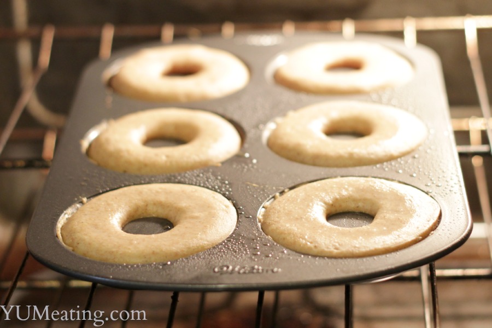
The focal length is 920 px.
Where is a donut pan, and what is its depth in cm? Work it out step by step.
Position in the image: (256, 177)
Edge pixels: (40, 203), (456, 157)
Span in pixels = √((456 - 40)² + (203 - 157)²) = 419 px
Physical span ≈ 20.3 cm
Distance from the camera = focal length · physical span / span in pixels = 920 · 20.3 / 419 = 44.6 cm
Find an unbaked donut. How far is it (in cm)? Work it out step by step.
Position in the image: (145, 201)
Edge pixels: (57, 233), (235, 215)
Span in pixels = √((235 - 57)² + (233 - 215)²) = 179 px
Physical span ≈ 8.2 cm
Distance from the camera = focal length · physical span / span in pixels = 920 · 8.2 / 179 = 42.1 cm
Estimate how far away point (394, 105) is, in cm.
50.9
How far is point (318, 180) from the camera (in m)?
0.443
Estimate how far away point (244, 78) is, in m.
0.550
